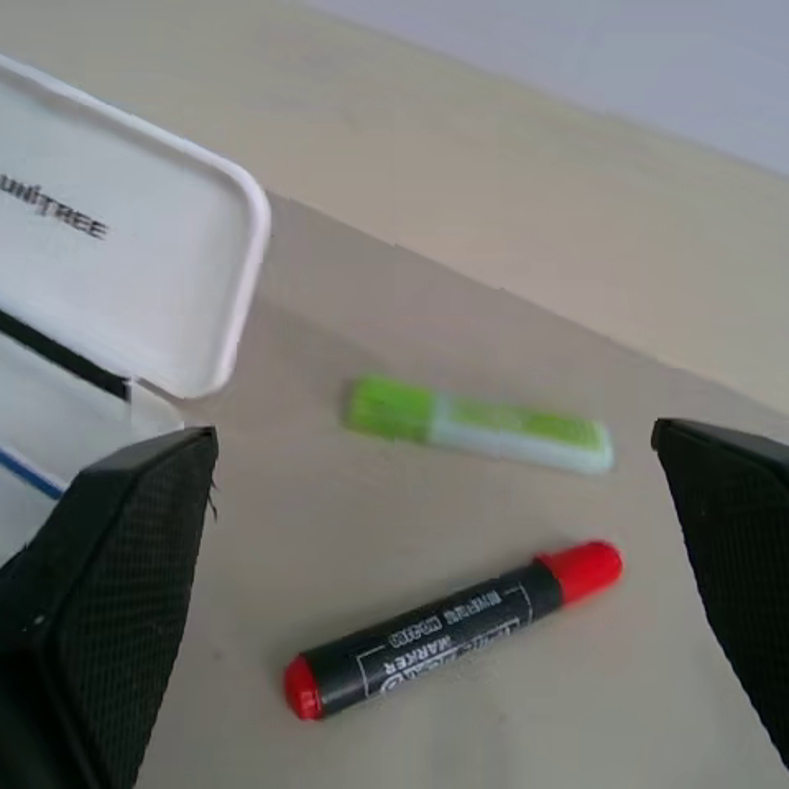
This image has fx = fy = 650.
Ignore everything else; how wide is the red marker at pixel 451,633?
I'd say 0.019 metres.
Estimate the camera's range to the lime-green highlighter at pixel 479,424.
Depth: 0.272 metres.
